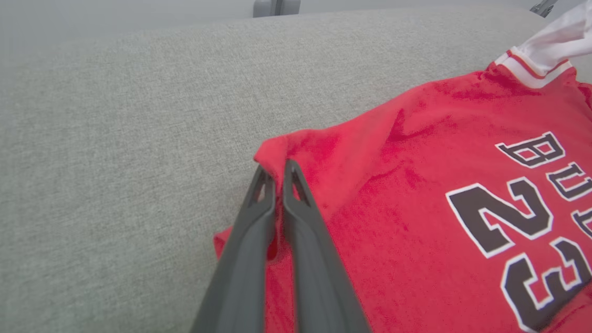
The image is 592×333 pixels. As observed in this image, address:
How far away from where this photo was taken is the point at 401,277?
5.69 inches

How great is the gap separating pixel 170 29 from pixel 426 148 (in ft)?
0.81

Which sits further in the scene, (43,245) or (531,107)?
(531,107)

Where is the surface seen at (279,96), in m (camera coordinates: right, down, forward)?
(-0.013, -0.054, 0.194)

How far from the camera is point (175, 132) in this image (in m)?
0.16

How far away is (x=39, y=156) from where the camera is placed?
5.51 inches

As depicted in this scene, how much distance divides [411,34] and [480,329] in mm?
275

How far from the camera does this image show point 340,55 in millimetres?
238

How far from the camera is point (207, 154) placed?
158mm

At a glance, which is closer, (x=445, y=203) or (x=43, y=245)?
(x=43, y=245)

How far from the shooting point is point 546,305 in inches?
5.89

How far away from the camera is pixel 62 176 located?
0.14 meters

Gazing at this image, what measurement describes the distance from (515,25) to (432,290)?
0.42 metres

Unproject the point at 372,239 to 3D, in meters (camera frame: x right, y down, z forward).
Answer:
(0.044, 0.042, 0.152)

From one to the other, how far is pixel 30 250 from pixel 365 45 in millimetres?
292

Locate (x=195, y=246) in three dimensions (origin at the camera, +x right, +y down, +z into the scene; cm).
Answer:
(-5.2, 4.1, 13.2)

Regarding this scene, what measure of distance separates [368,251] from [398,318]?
0.111 feet

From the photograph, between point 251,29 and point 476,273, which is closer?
point 476,273

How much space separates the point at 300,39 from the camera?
0.801 feet

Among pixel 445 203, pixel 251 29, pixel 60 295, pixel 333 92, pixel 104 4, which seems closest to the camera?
pixel 60 295

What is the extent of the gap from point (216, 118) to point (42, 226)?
0.11 metres

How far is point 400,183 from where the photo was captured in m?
0.17

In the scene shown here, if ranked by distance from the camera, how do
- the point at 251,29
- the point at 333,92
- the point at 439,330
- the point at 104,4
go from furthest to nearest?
the point at 104,4 > the point at 251,29 > the point at 333,92 > the point at 439,330
